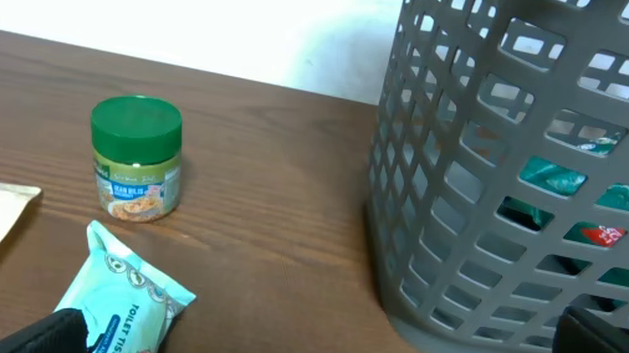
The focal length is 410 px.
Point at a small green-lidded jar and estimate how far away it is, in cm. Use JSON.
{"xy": [136, 121], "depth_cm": 29.7}
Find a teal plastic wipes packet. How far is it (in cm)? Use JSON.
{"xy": [129, 300], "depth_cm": 22.4}
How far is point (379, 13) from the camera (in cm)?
53.9
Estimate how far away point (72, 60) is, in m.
0.55
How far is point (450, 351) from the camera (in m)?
0.28
